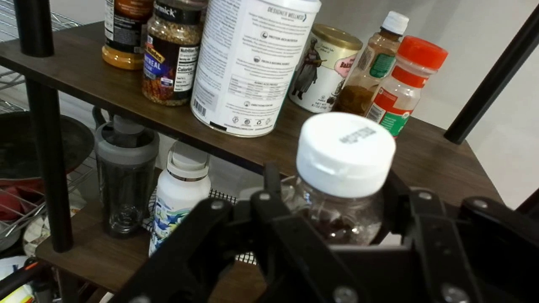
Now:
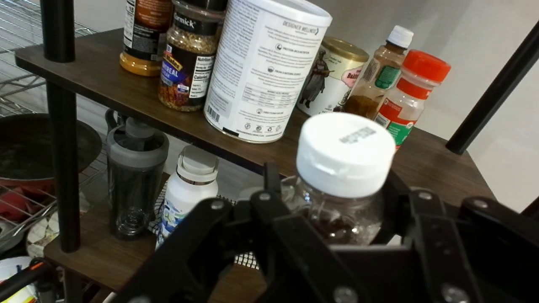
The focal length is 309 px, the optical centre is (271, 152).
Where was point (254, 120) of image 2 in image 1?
[242, 114]
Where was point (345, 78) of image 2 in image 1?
[338, 68]
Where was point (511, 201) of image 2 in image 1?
[511, 192]
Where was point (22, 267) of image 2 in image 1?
[18, 267]
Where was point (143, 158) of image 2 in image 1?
[133, 155]
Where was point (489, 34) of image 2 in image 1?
[487, 19]
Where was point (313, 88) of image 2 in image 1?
[305, 79]
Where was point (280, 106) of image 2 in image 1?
[269, 98]
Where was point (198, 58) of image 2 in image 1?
[180, 49]
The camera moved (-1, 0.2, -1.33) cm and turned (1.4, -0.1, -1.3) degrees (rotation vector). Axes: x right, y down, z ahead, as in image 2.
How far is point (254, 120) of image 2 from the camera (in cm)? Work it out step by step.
In image 1: (242, 114)
Lens distortion: small
Corrected for the turn = (242, 114) rotated by (-1.4, 0.1, 1.3) degrees = (243, 121)
Shift in x = 243 - 254 = -11 px
Pixels from centre = 243 - 271 = -28 px
Depth = (focal length × move right - pixels from centre × move ahead) / shift = (309 × (-1) - (-28) × (-1.33)) / (-11) = (-309 - 37.24) / (-11) = -346.24 / (-11) = 31.5 cm
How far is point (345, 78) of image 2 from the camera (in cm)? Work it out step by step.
In image 1: (338, 68)
Lens distortion: small
Corrected for the turn = (338, 68) rotated by (-1.4, 0.1, 1.3) degrees = (340, 78)
Shift in x = 340 - 345 = -5 px, too small to triangulate
Estimated depth ≈ 40.8 cm
